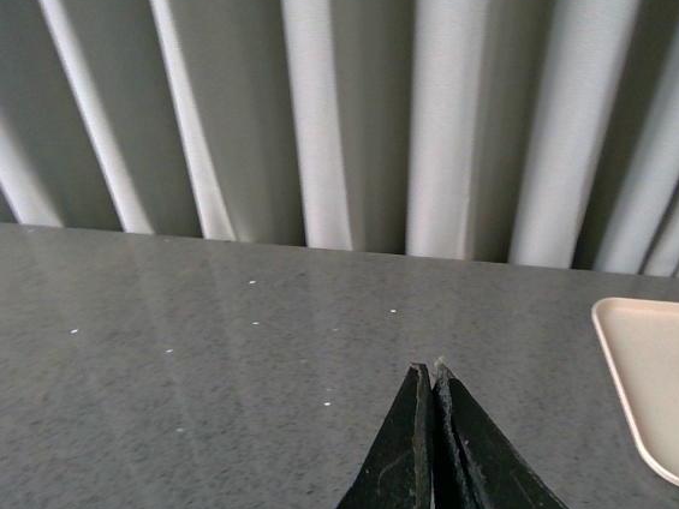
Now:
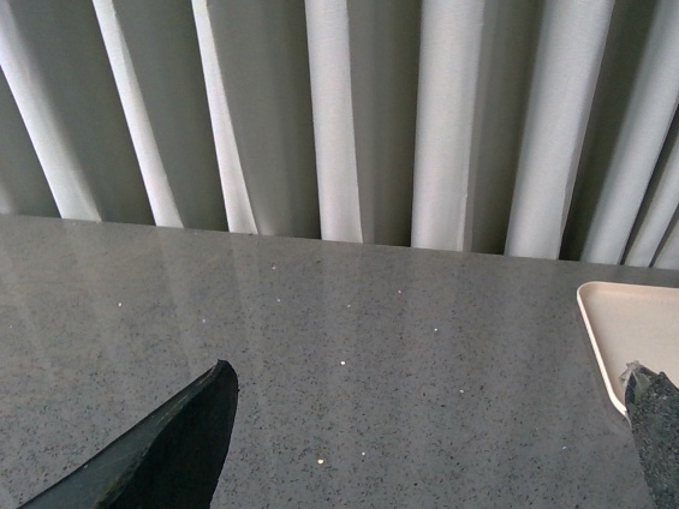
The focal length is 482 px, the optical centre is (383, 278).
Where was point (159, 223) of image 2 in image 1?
[125, 228]
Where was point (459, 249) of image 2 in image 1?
[460, 256]
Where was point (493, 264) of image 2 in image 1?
[497, 275]
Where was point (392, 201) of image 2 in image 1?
[384, 203]
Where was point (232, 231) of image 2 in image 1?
[207, 237]
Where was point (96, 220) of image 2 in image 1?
[56, 225]
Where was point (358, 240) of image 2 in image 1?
[347, 247]
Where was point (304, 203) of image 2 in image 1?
[287, 206]
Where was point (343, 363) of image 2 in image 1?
[327, 404]
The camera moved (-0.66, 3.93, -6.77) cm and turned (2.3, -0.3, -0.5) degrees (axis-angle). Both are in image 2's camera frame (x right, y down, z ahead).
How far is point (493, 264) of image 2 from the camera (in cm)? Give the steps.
Match in image 1: (497, 275)
Lens distortion: small
With the camera's turn undone = (497, 275) rotated by (-2.3, 0.3, 0.5) degrees = (500, 295)
Shift in y = 295 - 264 = 31 px
Pixels from centre = 295 - 278 = 17 px
Depth = (focal length * move down - pixels from centre * move ahead) / shift = (482 * 3.93 - 17 * (-6.77)) / 31 = (1894.26 - (-115.09)) / 31 = 2009.35 / 31 = 64.8 cm
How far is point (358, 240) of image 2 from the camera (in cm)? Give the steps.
Match in image 1: (347, 247)
Lens distortion: small
With the camera's turn undone = (347, 247) rotated by (-2.3, 0.3, 0.5) degrees = (350, 266)
Shift in y = 266 - 240 = 26 px
Pixels from centre = 266 - 278 = -12 px
Depth = (focal length * move down - pixels from centre * move ahead) / shift = (482 * 3.93 - (-12) * (-6.77)) / 26 = (1894.26 - 81.24) / 26 = 1813.02 / 26 = 69.7 cm
